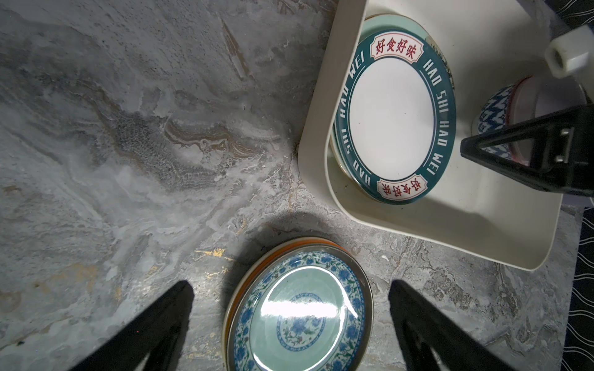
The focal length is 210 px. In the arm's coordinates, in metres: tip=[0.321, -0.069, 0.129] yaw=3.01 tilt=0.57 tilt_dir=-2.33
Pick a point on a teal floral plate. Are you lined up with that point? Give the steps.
Teal floral plate: at (302, 317)
Going straight down, the gripper lands at: (247, 227)
Gap right in the picture ≈ 0.047 m
Gap up in the picture ≈ -0.081 m
Picture right, in the arm's axes = (cos(yaw), sin(yaw)) = (cos(3.01), sin(3.01)) = (-0.991, 0.131)
Picture up, in the arm's axes = (-sin(yaw), cos(yaw)) = (-0.131, -0.991)
Move = gap right × picture right + gap up × picture up = 0.047 × (-0.991, 0.131) + (-0.081) × (-0.131, -0.991) = (-0.036, 0.086) m
Target = tip + move = (0.321, -0.069) + (-0.036, 0.086) = (0.285, 0.017) m
Distance to move = √((-0.036)² + 0.086²) = 0.093 m
Lined up (within 0.02 m)? 0.093 ≥ 0.02, so no
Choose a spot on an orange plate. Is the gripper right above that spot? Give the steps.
Orange plate: at (289, 243)
Going straight down, the gripper lands at: (247, 227)
Gap right in the picture ≈ 0.037 m
Gap up in the picture ≈ -0.012 m
Picture right, in the arm's axes = (cos(yaw), sin(yaw)) = (cos(3.01), sin(3.01)) = (-0.991, 0.131)
Picture up, in the arm's axes = (-sin(yaw), cos(yaw)) = (-0.131, -0.991)
Move = gap right × picture right + gap up × picture up = 0.037 × (-0.991, 0.131) + (-0.012) × (-0.131, -0.991) = (-0.035, 0.017) m
Target = tip + move = (0.321, -0.069) + (-0.035, 0.017) = (0.286, -0.052) m
Distance to move = √((-0.035)² + 0.017²) = 0.039 m
Lined up (within 0.02 m)? 0.039 ≥ 0.02, so no
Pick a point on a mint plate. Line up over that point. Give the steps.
Mint plate: at (401, 22)
Going straight down, the gripper lands at: (247, 227)
Gap right in the picture ≈ 0.168 m
Gap up in the picture ≈ 0.207 m
Picture right, in the arm's axes = (cos(yaw), sin(yaw)) = (cos(3.01), sin(3.01)) = (-0.991, 0.131)
Picture up, in the arm's axes = (-sin(yaw), cos(yaw)) = (-0.131, -0.991)
Move = gap right × picture right + gap up × picture up = 0.168 × (-0.991, 0.131) + 0.207 × (-0.131, -0.991) = (-0.194, -0.183) m
Target = tip + move = (0.321, -0.069) + (-0.194, -0.183) = (0.127, -0.252) m
Distance to move = √((-0.194)² + (-0.183)²) = 0.267 m
Lined up to begin with (within 0.02 m)? 0.267 ≥ 0.02, so no
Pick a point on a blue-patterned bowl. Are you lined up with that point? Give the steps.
Blue-patterned bowl: at (495, 109)
Going straight down, the gripper lands at: (247, 227)
Gap right in the picture ≈ 0.318 m
Gap up in the picture ≈ 0.127 m
Picture right, in the arm's axes = (cos(yaw), sin(yaw)) = (cos(3.01), sin(3.01)) = (-0.991, 0.131)
Picture up, in the arm's axes = (-sin(yaw), cos(yaw)) = (-0.131, -0.991)
Move = gap right × picture right + gap up × picture up = 0.318 × (-0.991, 0.131) + 0.127 × (-0.131, -0.991) = (-0.332, -0.084) m
Target = tip + move = (0.321, -0.069) + (-0.332, -0.084) = (-0.011, -0.153) m
Distance to move = √((-0.332)² + (-0.084)²) = 0.342 m
Lined up (within 0.02 m)? 0.342 ≥ 0.02, so no
